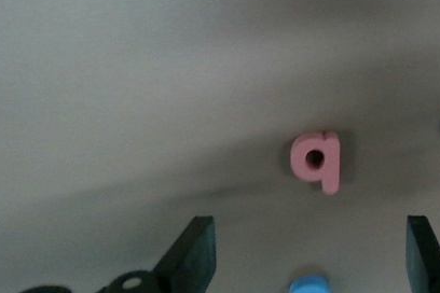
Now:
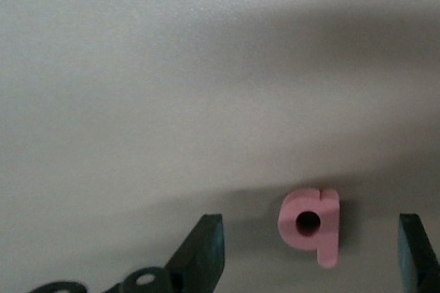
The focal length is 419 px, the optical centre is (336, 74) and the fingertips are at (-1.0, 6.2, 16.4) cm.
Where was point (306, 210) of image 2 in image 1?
[312, 149]
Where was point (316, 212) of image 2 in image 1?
[321, 151]
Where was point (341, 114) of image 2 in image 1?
[332, 65]
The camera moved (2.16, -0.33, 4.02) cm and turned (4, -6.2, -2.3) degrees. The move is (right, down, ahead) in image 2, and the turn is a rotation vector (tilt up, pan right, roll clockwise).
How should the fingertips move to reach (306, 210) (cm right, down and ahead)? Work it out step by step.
Same point in image 1: (312, 149)
Lens distortion: small
Without the rotation = (312, 149) rotated by (-4, 6.2, 2.3) degrees = (354, 179)
Parallax in x = 354 − 306 = 48 px
Pixels from centre = 354 − 336 = 18 px
Depth = (focal length × move right − pixels from centre × move ahead) ÷ parallax = (419 × 2.16 − 18 × 4.02) ÷ 48 = (905.04 − 72.36) ÷ 48 = 832.68 ÷ 48 = 17.3 cm
Right of the camera = (x − centre x) × depth ÷ focal length = (306 − 336) × 17.3 ÷ 419 = -1.2 cm
Down from the camera = (y − centre y) × depth ÷ focal length = (210 − 74) × 17.3 ÷ 419 = 5.6 cm
From the fingertips = (right, down, depth) − fingertips = (-1.2, 5.6, 17.3) − (-1.0, 6.2, 16.4) = (-0.2, -0.6, 0.9) cm
Is that point where the fingertips would close? maybe
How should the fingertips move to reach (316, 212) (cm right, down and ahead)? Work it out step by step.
Same point in image 1: (321, 151)
Lens distortion: small
Without the rotation = (321, 151) rotated by (-4, 6.2, 2.3) degrees = (363, 182)
Parallax in x = 363 − 316 = 47 px
Pixels from centre = 363 − 336 = 27 px
Depth = (focal length × move right − pixels from centre × move ahead) ÷ parallax = (419 × 2.16 − 27 × 4.02) ÷ 47 = (905.04 − 108.54) ÷ 47 = 796.5 ÷ 47 = 16.9 cm
Right of the camera = (x − centre x) × depth ÷ focal length = (316 − 336) × 16.9 ÷ 419 = -0.8 cm
Down from the camera = (y − centre y) × depth ÷ focal length = (212 − 74) × 16.9 ÷ 419 = 5.6 cm
From the fingertips = (right, down, depth) − fingertips = (-0.8, 5.6, 16.9) − (-1.0, 6.2, 16.4) = (0.2, -0.6, 0.5) cm
Is that point where the fingertips would close? maybe
